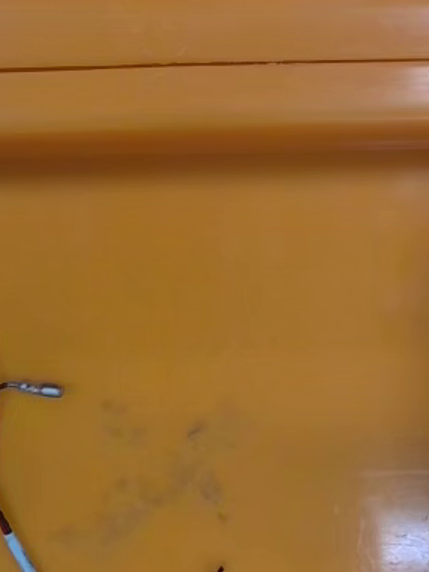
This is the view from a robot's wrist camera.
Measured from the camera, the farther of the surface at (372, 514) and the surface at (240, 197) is the surface at (372, 514).
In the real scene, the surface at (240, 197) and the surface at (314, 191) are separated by 1.1 inches, point to point.
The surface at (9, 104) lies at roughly 5.9 inches from the camera.
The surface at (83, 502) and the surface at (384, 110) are 7.4 inches apart.
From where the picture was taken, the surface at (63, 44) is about 5.8 inches away.
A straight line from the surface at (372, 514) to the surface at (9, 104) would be 8.6 inches long.
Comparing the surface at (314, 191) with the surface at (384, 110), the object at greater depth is the surface at (314, 191).
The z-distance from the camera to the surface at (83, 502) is 9.5 inches.
